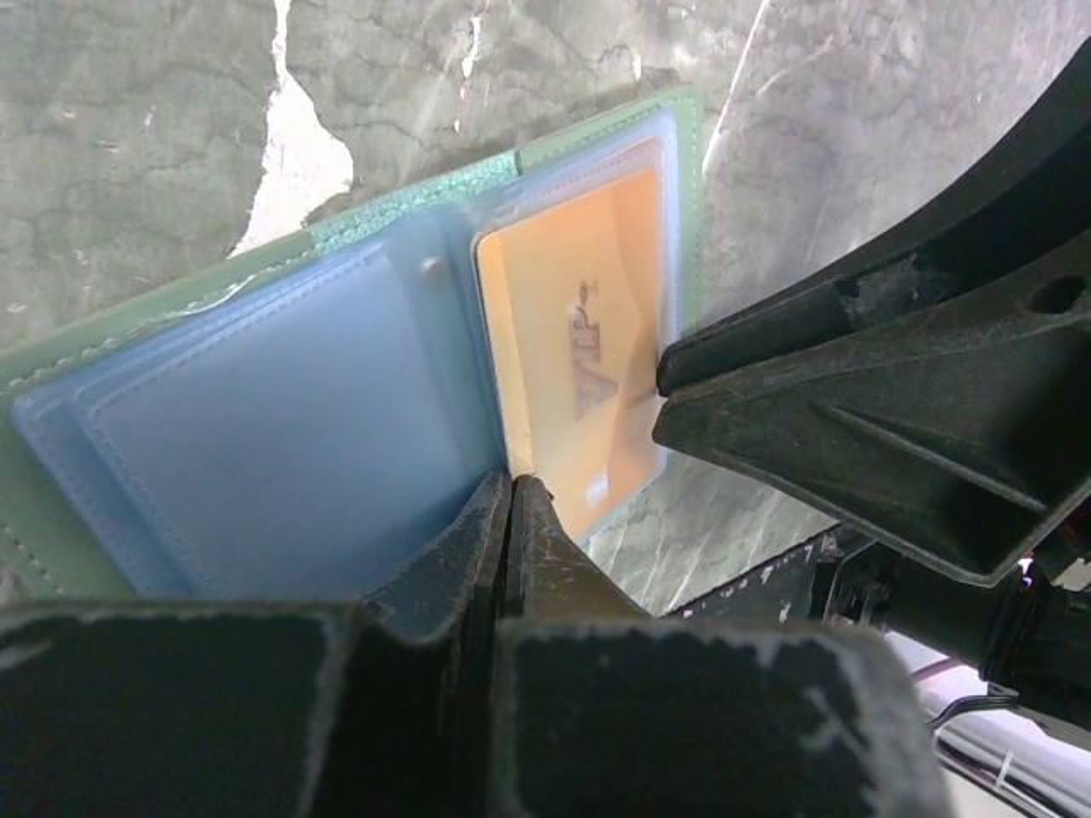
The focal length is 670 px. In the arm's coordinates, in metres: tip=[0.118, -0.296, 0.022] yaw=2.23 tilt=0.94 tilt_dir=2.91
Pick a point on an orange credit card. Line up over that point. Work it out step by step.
Orange credit card: pixel (570, 273)
Where the gripper would land: (525, 487)
Error right in the picture ≈ 0.010 m
Error up in the picture ≈ 0.048 m
Picture right, in the arm's axes = (cos(yaw), sin(yaw)) = (cos(2.23), sin(2.23)) = (-0.612, 0.790)
Picture up, in the arm's axes = (-sin(yaw), cos(yaw)) = (-0.790, -0.612)
Move = error right × picture right + error up × picture up = 0.010 × (-0.612, 0.790) + 0.048 × (-0.790, -0.612) = (-0.044, -0.021) m
New position = tip + move = (0.118, -0.296) + (-0.044, -0.021) = (0.074, -0.317) m
Length of the move = √((-0.044)² + (-0.021)²) = 0.049 m
Lined up to begin with (within 0.02 m)? 0.049 ≥ 0.02, so no
